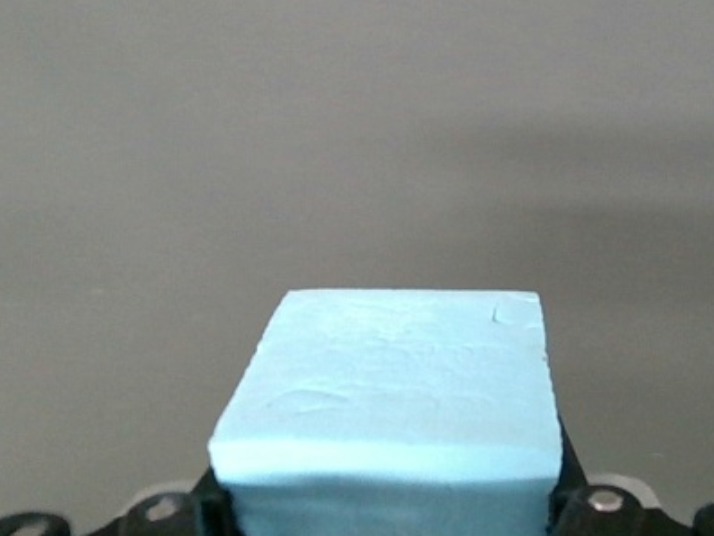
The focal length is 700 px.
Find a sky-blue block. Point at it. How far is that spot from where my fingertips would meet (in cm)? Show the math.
Where the fingertips would meet: at (406, 469), depth ~ 16.4 cm
Sky-blue block: at (385, 441), depth ~ 11.7 cm
Forward = object depth - fingertip depth = 11.7 - 16.4 = -4.7 cm
Right of the fingertips ~ 0.0 cm
Down from the fingertips ~ -2.2 cm
Straight-line distance = sqrt(forward**2 + right**2 + down**2) = sqrt((-4.7)**2 + 0.0**2 + (-2.2)**2) = 5.2 cm
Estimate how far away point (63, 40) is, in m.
0.500
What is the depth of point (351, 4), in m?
0.490
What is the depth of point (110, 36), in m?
0.499
